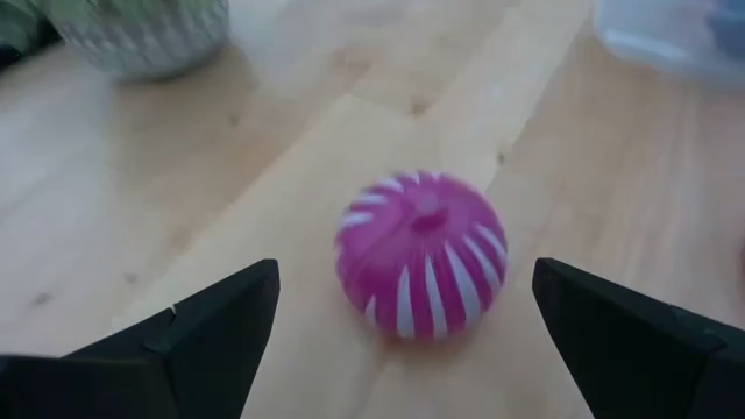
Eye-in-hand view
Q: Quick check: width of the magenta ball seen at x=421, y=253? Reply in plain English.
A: Around 5.1 centimeters, I'd say.
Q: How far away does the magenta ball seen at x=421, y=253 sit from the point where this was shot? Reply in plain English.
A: I'd say 10.4 centimeters.
